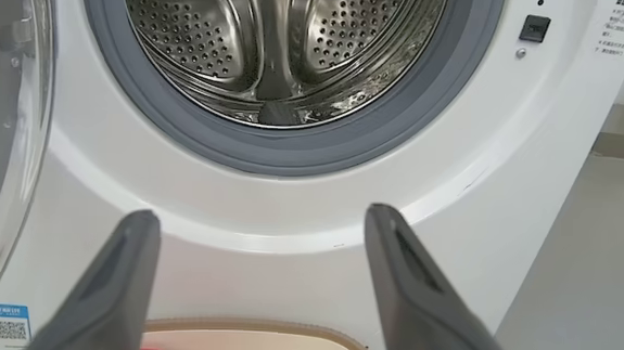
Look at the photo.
> How far off is point (172, 105) from whoever took this picture (inches)? A rough figure will do. Digits only.
16
> What is the depth value of point (199, 35) (inches)? A rough figure will do. Digits only.
27
> What's the depth to point (431, 90) (inches)? A rough figure will do. Digits only.
18
> In this picture, how far from the camera is point (430, 26) (inches)? A rough figure will do. Digits only.
18
> What depth does the camera see point (253, 229) at (inches)? A rough figure will do. Digits only.
20
> What's the depth of point (405, 44) in this frame (inches)? A rough figure will do. Digits only.
19
> Depth to point (283, 258), please. (in inches) A rough figure will do. Digits only.
20
